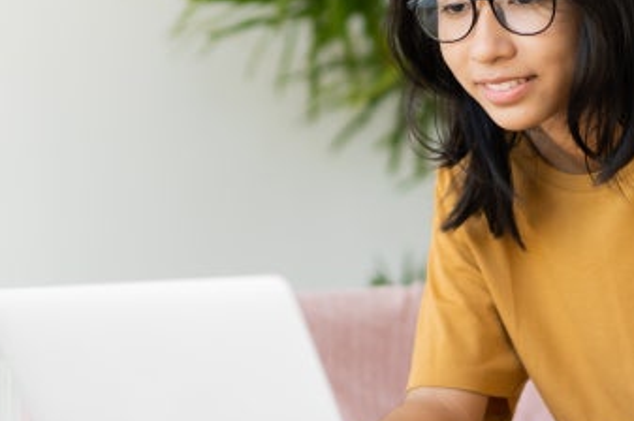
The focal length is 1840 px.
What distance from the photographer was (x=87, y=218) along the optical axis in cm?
359

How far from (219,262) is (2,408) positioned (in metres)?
2.32

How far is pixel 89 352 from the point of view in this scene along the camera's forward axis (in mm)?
1299

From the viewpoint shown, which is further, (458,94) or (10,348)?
(458,94)

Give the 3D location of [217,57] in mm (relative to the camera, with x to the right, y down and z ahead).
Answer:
(-204, -314, 3769)

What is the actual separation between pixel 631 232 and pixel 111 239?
1980mm

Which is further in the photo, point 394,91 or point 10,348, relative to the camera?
point 394,91

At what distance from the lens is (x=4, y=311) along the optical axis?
1363 millimetres

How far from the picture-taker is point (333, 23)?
3406 mm

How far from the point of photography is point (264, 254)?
386 cm

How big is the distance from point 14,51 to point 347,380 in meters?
1.19

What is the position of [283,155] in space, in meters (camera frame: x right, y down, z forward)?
(-0.07, -0.12, 3.89)

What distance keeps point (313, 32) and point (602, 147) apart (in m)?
2.06

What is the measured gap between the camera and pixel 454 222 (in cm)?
189

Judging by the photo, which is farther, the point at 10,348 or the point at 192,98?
the point at 192,98

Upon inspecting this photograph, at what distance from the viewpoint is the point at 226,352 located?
1199 mm

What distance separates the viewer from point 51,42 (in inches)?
140

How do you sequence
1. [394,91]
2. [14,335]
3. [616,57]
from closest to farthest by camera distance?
[14,335] < [616,57] < [394,91]

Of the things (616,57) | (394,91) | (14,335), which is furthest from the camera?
(394,91)

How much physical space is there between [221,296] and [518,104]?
2.02ft

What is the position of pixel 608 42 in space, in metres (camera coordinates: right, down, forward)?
(0.27, -0.15, 1.69)

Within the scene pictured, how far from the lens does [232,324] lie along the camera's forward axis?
3.88 ft

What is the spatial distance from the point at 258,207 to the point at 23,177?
556mm
